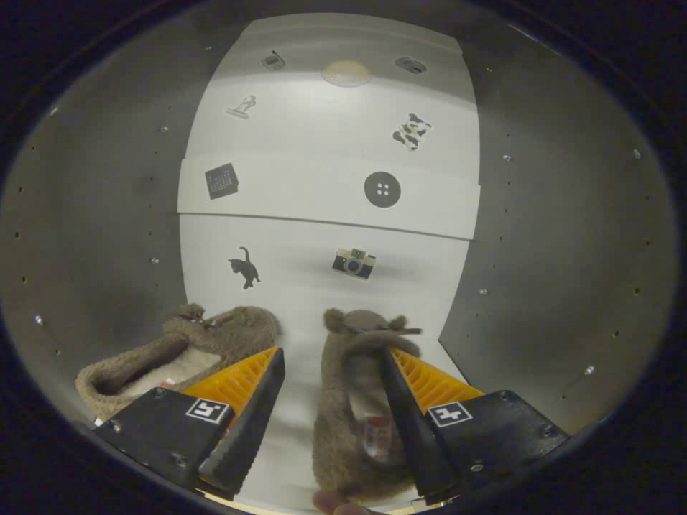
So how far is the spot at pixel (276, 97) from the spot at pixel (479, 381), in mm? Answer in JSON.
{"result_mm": 420}
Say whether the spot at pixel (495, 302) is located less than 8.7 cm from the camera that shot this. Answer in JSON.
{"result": false}
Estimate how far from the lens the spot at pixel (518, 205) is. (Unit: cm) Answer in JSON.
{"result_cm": 17.0}
